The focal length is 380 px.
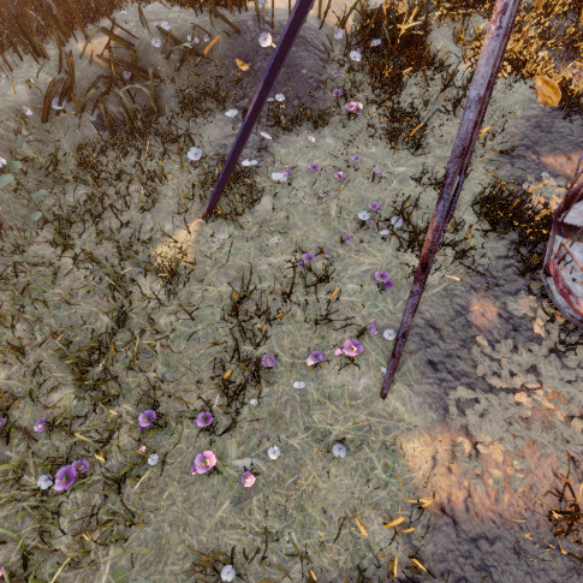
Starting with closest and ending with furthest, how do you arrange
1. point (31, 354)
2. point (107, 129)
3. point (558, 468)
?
point (558, 468)
point (31, 354)
point (107, 129)

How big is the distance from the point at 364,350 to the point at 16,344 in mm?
4366

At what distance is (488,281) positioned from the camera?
5.02 m

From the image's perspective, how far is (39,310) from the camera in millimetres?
5326

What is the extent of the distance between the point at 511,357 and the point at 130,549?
4412 mm

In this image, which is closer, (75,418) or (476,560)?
(476,560)

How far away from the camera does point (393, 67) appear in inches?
283

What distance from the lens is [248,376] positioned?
451 cm

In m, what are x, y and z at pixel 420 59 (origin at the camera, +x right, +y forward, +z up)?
(2.59, 7.34, 4.68)

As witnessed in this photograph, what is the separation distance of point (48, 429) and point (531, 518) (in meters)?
4.88

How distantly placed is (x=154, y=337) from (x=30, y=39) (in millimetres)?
6636

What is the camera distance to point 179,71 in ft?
26.6

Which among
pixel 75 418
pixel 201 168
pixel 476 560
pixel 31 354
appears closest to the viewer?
pixel 476 560

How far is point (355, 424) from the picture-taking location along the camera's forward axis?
13.1ft

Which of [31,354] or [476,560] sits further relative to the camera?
[31,354]

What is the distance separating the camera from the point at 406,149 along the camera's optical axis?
6.59 metres

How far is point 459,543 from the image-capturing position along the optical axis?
11.3 feet

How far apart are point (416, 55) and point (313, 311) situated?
6048 mm

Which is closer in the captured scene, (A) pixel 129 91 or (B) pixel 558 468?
(B) pixel 558 468

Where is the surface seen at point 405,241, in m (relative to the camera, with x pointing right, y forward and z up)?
(1.60, 5.28, 0.72)

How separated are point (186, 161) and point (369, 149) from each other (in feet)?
10.5

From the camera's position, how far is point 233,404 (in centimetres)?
434

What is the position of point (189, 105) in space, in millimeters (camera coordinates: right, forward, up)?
(-2188, 8124, 4034)
